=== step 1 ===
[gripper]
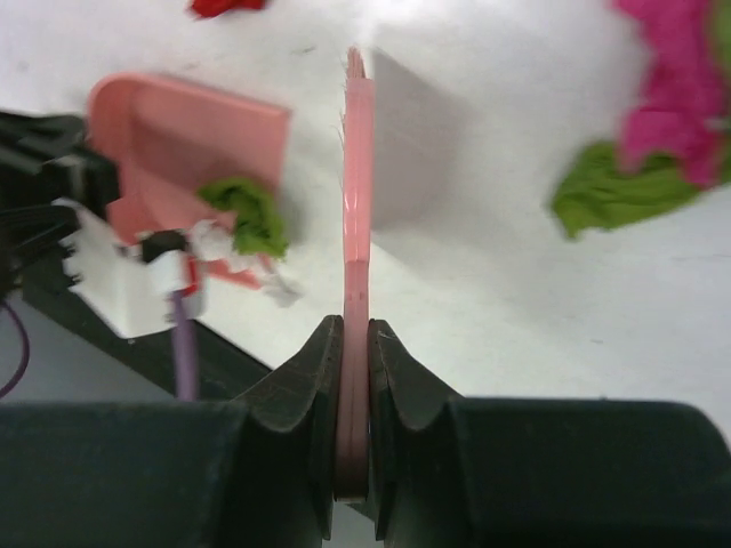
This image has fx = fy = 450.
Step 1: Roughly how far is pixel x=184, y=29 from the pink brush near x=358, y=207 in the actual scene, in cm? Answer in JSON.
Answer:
{"answer_cm": 19.7}
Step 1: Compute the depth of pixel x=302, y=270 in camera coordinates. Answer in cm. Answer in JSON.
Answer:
{"answer_cm": 34.1}
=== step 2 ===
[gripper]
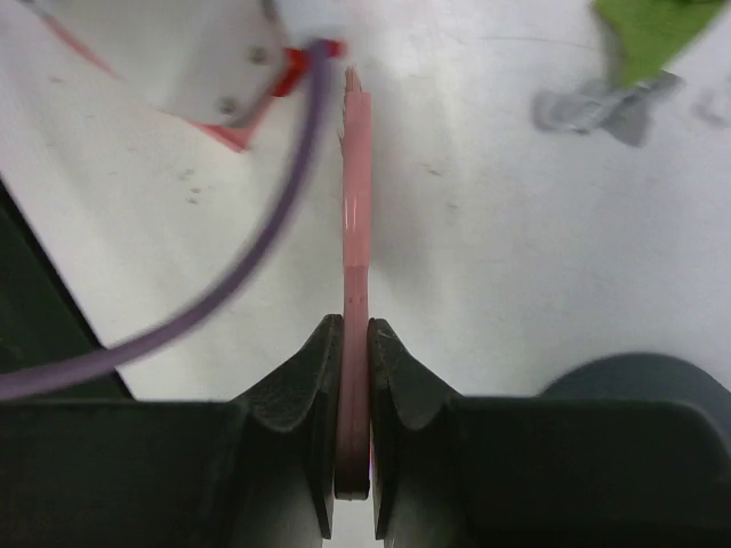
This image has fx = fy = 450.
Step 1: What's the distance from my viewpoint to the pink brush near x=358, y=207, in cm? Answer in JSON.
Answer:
{"answer_cm": 15.2}
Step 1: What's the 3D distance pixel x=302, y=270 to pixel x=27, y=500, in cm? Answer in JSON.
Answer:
{"answer_cm": 31.4}
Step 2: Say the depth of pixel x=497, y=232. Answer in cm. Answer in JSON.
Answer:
{"answer_cm": 28.6}
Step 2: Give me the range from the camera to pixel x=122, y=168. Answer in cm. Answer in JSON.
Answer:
{"answer_cm": 27.9}
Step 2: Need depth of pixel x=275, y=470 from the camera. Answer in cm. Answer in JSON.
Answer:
{"answer_cm": 4.2}
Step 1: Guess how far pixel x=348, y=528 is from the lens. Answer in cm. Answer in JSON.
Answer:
{"answer_cm": 55.4}
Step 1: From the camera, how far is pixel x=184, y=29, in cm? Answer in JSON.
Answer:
{"answer_cm": 26.5}
